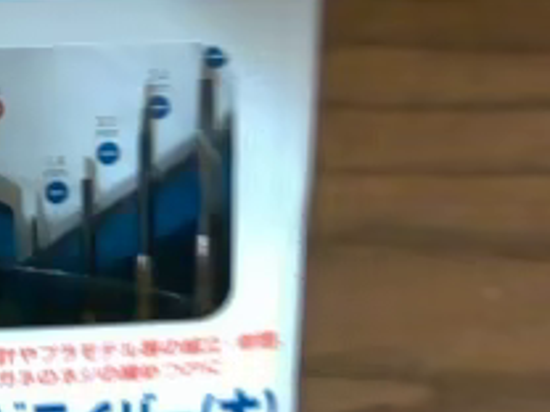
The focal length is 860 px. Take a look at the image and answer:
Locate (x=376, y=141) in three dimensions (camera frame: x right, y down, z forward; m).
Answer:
(0.018, -0.012, 0.173)

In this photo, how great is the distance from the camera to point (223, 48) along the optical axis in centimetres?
13.7

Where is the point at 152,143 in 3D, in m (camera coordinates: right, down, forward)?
(-0.022, -0.011, 0.151)

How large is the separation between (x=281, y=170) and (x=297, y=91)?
0.013 meters

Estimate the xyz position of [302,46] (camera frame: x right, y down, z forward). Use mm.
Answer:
(4, -25, 142)

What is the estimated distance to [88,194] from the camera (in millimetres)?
146

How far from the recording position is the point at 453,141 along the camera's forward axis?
0.178m

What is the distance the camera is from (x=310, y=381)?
179 mm

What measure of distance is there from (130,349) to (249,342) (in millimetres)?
20

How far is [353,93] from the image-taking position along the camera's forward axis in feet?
0.556

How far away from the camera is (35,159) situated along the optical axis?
14.5 centimetres

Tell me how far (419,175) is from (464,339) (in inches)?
1.42

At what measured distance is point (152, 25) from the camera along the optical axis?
132 millimetres

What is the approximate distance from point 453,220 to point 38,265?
8.3 cm

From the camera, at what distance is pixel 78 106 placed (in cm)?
14.6

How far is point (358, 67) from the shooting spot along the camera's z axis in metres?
0.169

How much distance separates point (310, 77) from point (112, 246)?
44 millimetres
